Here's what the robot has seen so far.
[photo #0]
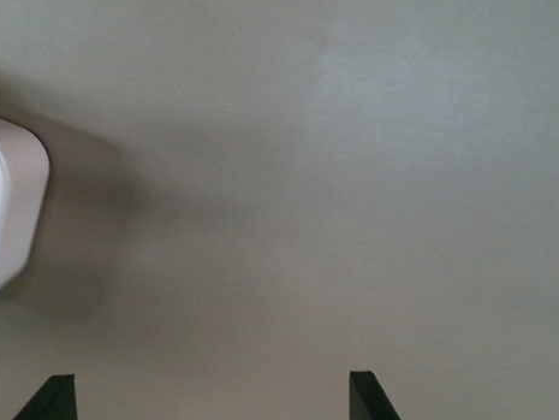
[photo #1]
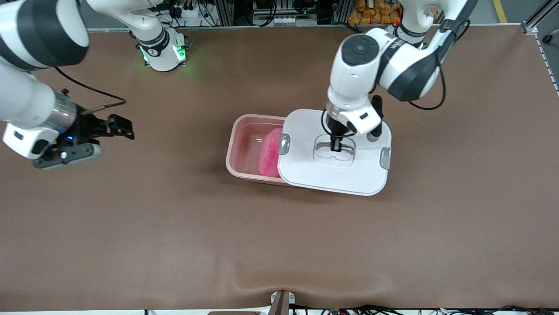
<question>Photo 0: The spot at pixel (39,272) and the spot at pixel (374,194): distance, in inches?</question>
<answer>about 16.7 in</answer>
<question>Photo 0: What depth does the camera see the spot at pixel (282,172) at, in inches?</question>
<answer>about 21.0 in</answer>
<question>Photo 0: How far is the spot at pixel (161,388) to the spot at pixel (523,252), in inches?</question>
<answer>about 18.6 in</answer>
